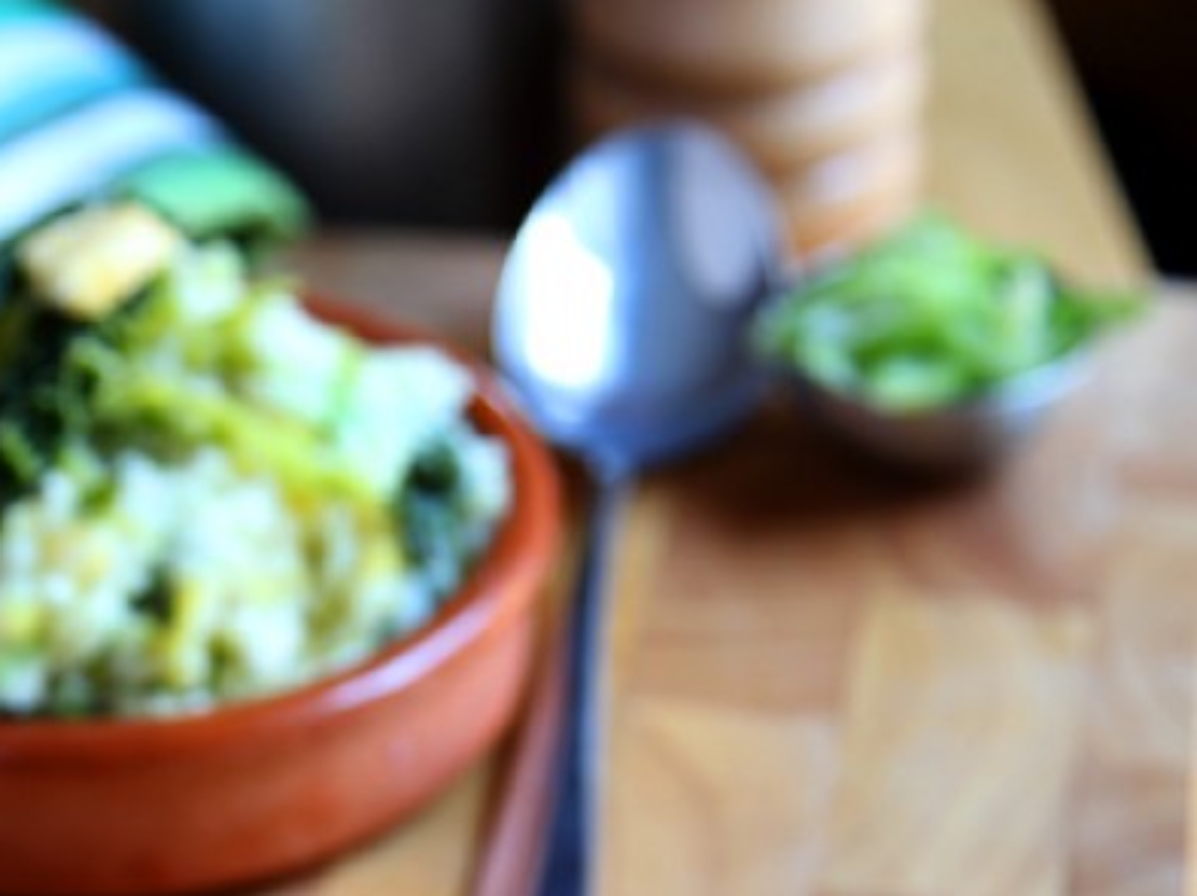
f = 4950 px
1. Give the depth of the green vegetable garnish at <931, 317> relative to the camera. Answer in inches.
30.2 in.
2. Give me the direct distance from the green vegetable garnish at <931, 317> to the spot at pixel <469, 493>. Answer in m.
0.101 m.
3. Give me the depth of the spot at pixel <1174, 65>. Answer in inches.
42.0 in.
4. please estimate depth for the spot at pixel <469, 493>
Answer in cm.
70.6 cm.
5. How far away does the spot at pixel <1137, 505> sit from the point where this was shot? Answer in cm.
76.3 cm.
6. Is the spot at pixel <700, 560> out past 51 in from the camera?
No.
